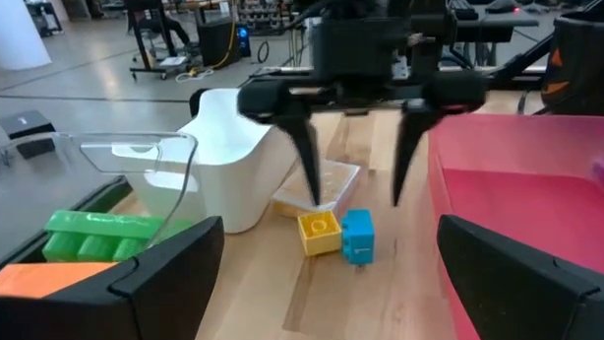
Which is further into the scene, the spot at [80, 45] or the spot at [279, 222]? The spot at [80, 45]
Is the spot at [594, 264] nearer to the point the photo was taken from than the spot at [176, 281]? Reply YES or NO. NO
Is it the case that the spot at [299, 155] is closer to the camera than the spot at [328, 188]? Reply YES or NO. YES
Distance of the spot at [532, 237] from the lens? Approx. 27.6 cm
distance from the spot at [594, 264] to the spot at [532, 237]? Approx. 4.3 cm
